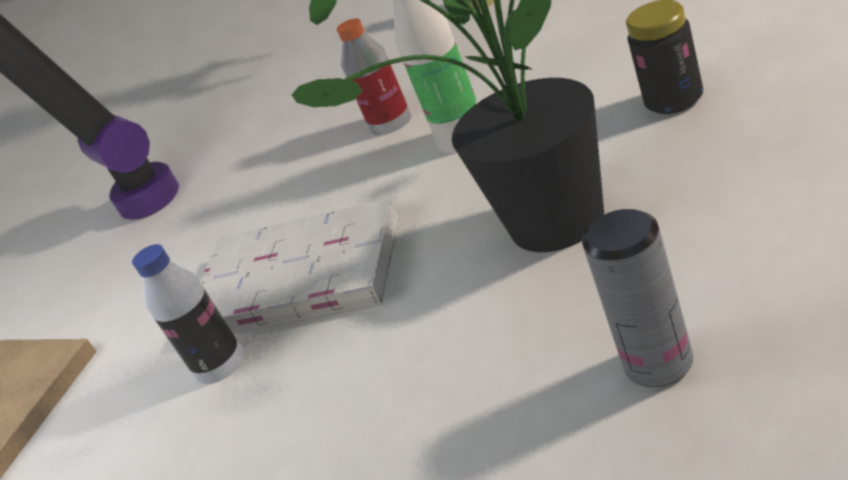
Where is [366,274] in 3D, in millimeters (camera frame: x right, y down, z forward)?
(-54, 33, 927)

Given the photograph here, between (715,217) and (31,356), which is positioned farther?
(31,356)

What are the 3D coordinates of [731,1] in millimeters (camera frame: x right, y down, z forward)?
(359, -279, 1143)

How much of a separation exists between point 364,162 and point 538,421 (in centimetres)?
49.3

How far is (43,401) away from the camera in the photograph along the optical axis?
0.967 metres

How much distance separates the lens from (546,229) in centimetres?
87.4

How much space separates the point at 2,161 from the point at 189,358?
840 millimetres

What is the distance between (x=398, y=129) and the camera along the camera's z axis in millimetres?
1182

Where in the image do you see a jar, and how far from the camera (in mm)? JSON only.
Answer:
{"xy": [664, 56], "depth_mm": 958}

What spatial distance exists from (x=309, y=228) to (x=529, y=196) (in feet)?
0.921

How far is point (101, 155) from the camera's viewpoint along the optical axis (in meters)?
1.173

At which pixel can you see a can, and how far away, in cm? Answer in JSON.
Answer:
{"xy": [638, 296], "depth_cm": 67.0}

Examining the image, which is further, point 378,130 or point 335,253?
point 378,130

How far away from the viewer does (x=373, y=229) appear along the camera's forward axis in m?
0.983

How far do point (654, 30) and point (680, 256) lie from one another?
24.5 centimetres

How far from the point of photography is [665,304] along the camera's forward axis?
0.682 metres

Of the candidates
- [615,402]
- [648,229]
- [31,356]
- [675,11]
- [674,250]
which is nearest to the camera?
[648,229]

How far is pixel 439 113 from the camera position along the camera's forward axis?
1.064 meters

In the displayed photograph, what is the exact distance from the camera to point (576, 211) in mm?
867
